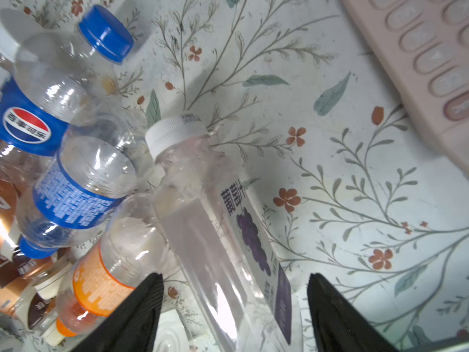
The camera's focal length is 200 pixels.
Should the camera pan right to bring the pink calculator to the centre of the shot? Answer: yes
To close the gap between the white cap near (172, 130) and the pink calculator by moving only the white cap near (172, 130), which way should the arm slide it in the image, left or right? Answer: right
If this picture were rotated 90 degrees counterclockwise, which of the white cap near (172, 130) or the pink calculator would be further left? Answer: the pink calculator
